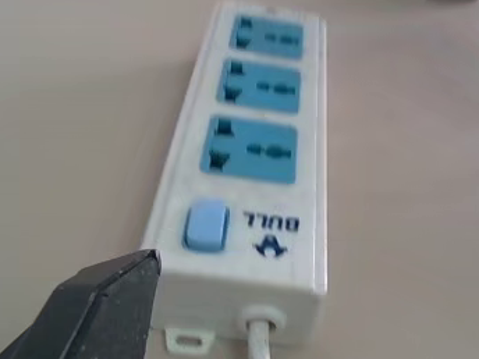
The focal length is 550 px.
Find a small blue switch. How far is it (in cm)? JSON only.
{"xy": [203, 224], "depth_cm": 16.4}
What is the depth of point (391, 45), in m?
0.33
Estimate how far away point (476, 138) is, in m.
0.28
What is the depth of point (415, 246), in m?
0.22
